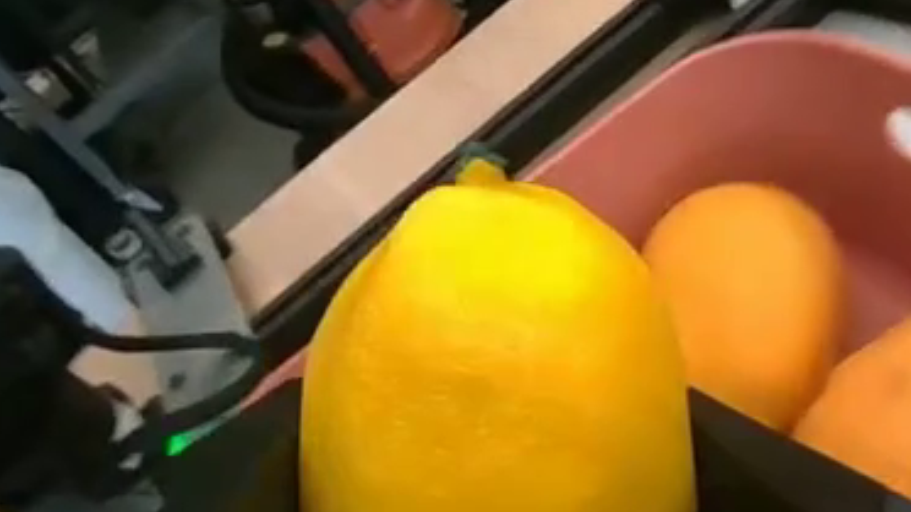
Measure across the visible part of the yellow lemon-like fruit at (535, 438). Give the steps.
True size ~ 4.1 cm
Opposite edges: (302, 438), (689, 438)
Size in the image = 689 - 302 = 387 px
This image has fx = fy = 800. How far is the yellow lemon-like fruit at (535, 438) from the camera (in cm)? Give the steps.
Depth = focal length * true size / size in the image = 800 * 4.1 / 387 = 8.5 cm
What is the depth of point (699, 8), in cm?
36.3
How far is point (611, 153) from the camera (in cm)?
23.3
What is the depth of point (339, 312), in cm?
8.9
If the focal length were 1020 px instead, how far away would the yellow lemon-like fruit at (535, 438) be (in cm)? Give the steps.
Depth = focal length * true size / size in the image = 1020 * 4.1 / 387 = 10.8 cm
